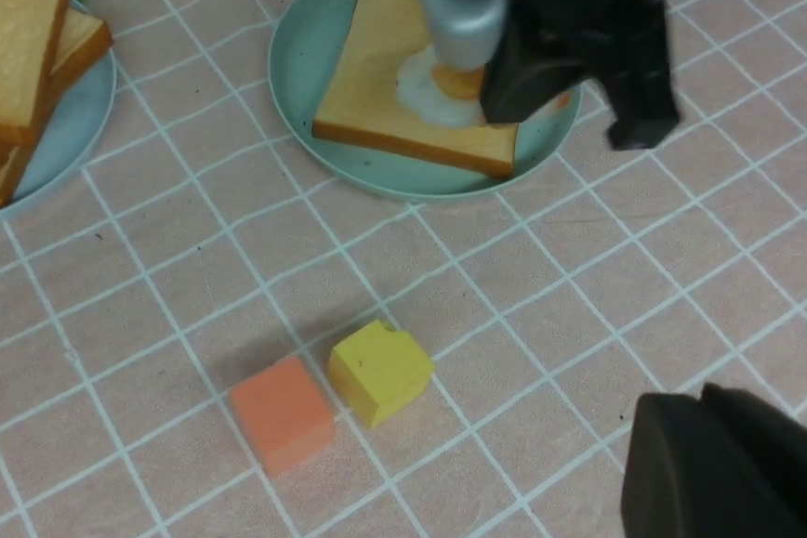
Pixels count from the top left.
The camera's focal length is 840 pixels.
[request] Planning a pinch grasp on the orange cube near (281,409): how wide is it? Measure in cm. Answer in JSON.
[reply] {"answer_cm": 3.8}
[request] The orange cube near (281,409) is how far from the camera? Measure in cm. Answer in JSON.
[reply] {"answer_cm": 37.6}
